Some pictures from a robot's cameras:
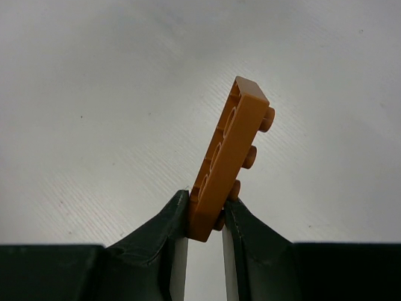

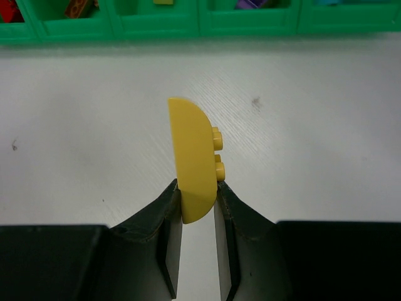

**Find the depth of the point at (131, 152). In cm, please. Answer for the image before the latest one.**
32.7 cm

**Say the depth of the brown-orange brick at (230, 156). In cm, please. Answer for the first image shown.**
10.6 cm

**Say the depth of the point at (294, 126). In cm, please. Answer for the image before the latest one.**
30.2 cm

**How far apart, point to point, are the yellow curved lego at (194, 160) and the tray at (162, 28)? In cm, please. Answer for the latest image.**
26.8 cm

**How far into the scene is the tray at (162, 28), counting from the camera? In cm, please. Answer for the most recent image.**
32.5 cm

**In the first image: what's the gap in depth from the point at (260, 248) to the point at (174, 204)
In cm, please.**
4.5 cm

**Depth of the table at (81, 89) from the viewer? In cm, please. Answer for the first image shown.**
35.3 cm

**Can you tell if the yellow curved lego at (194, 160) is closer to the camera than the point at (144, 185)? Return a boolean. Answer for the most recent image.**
true

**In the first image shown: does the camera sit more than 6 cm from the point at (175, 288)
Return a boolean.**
true

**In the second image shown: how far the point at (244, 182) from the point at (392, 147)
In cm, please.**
17.3 cm

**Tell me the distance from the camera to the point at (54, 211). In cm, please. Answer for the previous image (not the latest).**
33.0 cm

